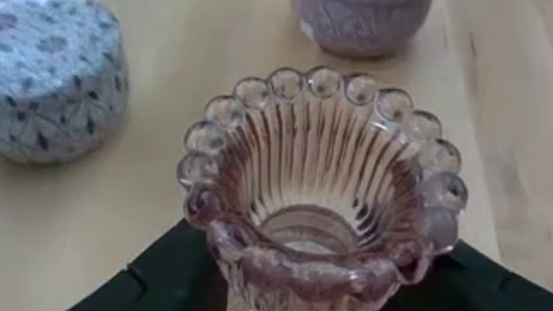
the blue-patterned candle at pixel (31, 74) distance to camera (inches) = 6.9
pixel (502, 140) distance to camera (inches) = 9.4
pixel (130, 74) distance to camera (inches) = 9.7
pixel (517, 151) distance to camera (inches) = 9.3
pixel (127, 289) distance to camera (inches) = 2.7
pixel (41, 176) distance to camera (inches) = 7.9
